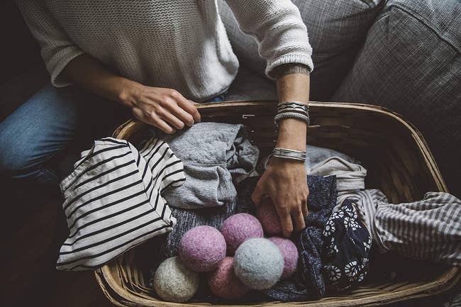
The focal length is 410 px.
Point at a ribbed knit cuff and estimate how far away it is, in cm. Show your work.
Position in the image: (289, 69)
Opposite edges: (266, 70), (311, 60)
Size in the image = sqrt((311 - 266)**2 + (70 - 60)**2) = 46 px
True size ~ 7.8 cm
Distance from the camera = focal length * true size / size in the image = 410 * 7.8 / 46 = 69.5 cm
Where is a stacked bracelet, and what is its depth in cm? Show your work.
Position in the image: (286, 154)
Opposite edges: (267, 157), (305, 154)
Size in the image = sqrt((305 - 267)**2 + (157 - 154)**2) = 38 px
True size ~ 6.2 cm
Distance from the camera = focal length * true size / size in the image = 410 * 6.2 / 38 = 66.9 cm
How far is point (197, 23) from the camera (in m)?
0.715
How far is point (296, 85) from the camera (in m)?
0.697
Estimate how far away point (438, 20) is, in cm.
68.7
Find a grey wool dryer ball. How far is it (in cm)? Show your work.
Position in the image: (258, 263)
Opposite edges: (250, 239), (267, 288)
Size in the image = sqrt((267 - 250)**2 + (288 - 239)**2) = 52 px
True size ~ 7.8 cm
Distance from the camera = focal length * true size / size in the image = 410 * 7.8 / 52 = 61.5 cm
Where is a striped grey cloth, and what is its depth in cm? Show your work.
Position in the image: (116, 200)
Opposite edges: (61, 269), (163, 142)
Size in the image = sqrt((163 - 61)**2 + (269 - 142)**2) = 163 px
True size ~ 25.8 cm
Distance from the camera = focal length * true size / size in the image = 410 * 25.8 / 163 = 64.9 cm
